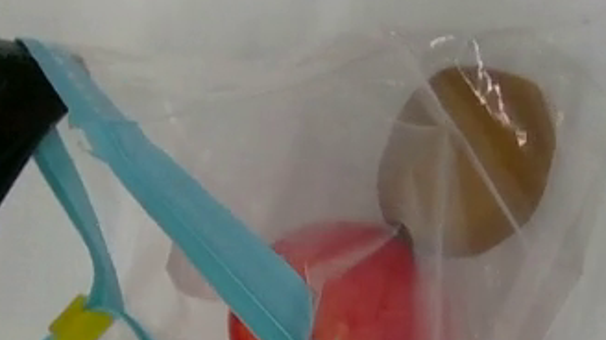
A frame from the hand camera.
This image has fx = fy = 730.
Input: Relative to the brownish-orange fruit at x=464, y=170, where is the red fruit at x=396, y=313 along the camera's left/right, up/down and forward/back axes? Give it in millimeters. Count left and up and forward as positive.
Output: (+30, -57, -18)
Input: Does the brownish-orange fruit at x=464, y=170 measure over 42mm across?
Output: Yes.
